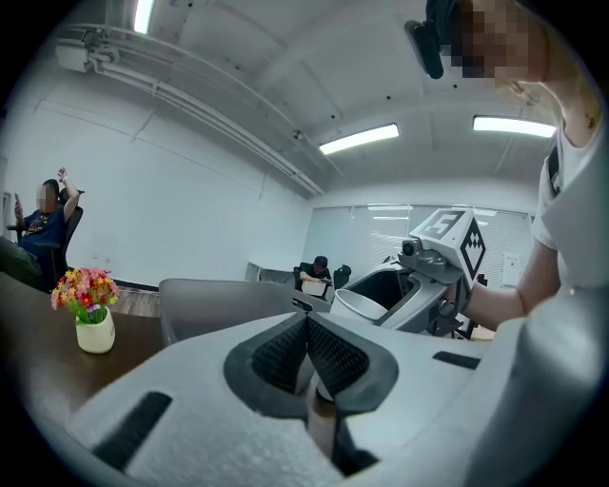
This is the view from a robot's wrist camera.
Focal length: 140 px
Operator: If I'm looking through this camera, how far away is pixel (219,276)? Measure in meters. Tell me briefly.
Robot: I'd say 2.35 m.
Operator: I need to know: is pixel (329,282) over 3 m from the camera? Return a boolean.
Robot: false
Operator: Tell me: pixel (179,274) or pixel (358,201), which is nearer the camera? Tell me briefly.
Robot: pixel (179,274)
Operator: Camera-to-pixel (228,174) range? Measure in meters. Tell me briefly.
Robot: That's 2.28 m.
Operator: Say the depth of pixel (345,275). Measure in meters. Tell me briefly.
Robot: Close to 2.29 m.
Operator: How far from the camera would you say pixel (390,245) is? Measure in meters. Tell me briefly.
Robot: Depth: 2.24 m.
